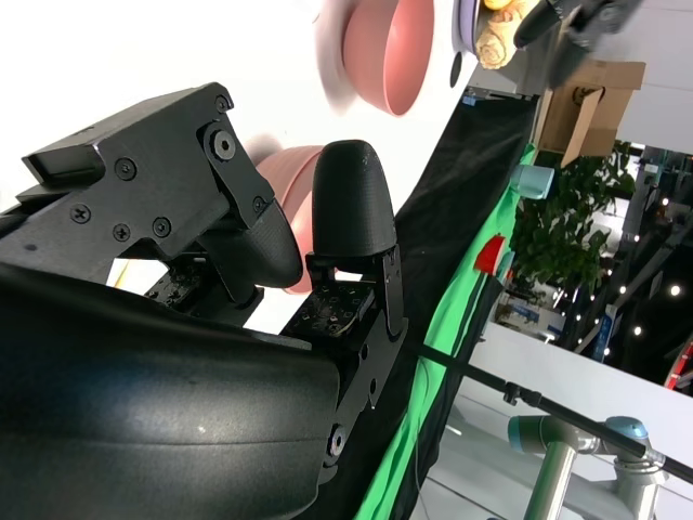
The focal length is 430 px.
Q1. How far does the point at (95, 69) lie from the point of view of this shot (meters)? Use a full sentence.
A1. Seen from the camera, the point at (95, 69) lies at a depth of 0.201 meters.

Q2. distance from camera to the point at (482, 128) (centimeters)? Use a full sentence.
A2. The depth of the point at (482, 128) is 95.7 centimeters.

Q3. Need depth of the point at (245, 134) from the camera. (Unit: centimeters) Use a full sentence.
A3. In camera coordinates, the point at (245, 134) has a depth of 31.1 centimeters.

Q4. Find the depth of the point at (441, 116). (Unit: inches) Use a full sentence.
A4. The camera is separated from the point at (441, 116) by 26.7 inches.

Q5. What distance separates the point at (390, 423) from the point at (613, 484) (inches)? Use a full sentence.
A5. Taking depth into account, the point at (390, 423) and the point at (613, 484) are 46.6 inches apart.

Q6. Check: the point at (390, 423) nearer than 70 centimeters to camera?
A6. No

